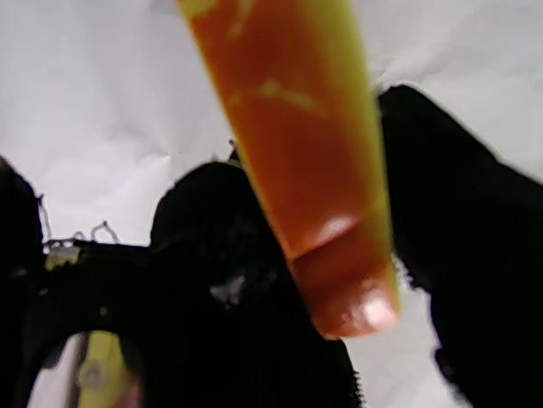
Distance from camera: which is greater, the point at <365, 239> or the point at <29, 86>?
The point at <29, 86>
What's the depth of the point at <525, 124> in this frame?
66.1 cm
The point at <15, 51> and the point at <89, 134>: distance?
15.0 cm
